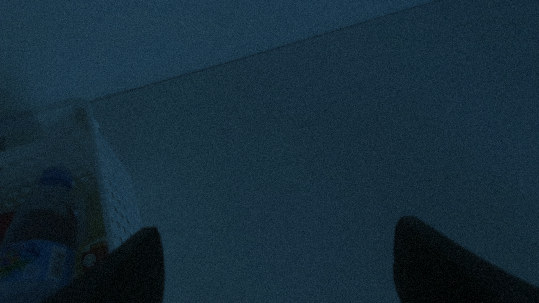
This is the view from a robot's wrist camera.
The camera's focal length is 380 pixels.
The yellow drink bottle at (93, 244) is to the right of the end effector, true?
no
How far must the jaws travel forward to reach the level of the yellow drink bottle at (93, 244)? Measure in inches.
8.9 in
